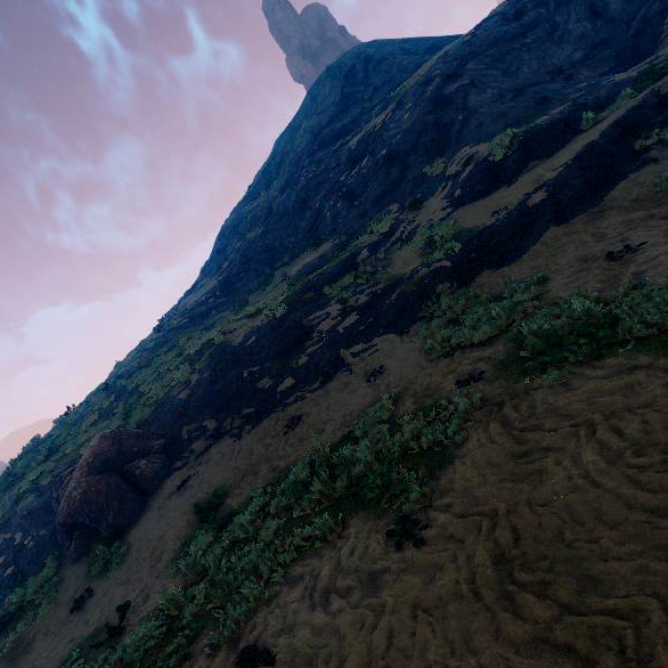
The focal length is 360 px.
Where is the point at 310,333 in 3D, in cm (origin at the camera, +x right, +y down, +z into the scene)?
(-89, -1, 1349)

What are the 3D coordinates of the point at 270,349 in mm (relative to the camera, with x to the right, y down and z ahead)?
(-2462, 599, 13966)

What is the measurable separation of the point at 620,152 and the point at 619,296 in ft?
24.8

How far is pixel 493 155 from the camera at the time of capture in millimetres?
14123

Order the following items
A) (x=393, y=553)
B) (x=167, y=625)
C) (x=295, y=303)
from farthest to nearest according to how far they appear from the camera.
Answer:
1. (x=295, y=303)
2. (x=167, y=625)
3. (x=393, y=553)

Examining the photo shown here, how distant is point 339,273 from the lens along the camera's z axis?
1593 cm

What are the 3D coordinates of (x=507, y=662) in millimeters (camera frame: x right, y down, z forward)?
(1132, 2151, 2396)

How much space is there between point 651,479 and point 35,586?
16.2 metres

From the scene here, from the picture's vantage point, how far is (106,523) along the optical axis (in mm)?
10872

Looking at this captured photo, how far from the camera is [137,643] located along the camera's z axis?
5462 millimetres

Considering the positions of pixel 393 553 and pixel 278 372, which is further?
pixel 278 372

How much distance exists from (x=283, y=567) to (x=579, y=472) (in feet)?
12.8

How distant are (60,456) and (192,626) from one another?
663 inches

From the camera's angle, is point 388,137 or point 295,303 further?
point 388,137

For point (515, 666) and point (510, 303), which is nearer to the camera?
point (515, 666)

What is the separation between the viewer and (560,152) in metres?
12.2

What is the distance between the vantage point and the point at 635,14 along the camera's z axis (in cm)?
1843

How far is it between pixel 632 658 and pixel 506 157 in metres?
15.1

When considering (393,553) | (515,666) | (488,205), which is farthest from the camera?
(488,205)

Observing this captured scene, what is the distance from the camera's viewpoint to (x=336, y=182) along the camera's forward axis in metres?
24.4

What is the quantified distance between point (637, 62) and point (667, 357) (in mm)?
21154

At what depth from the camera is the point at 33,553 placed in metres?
12.8

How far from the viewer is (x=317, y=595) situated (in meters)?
4.01
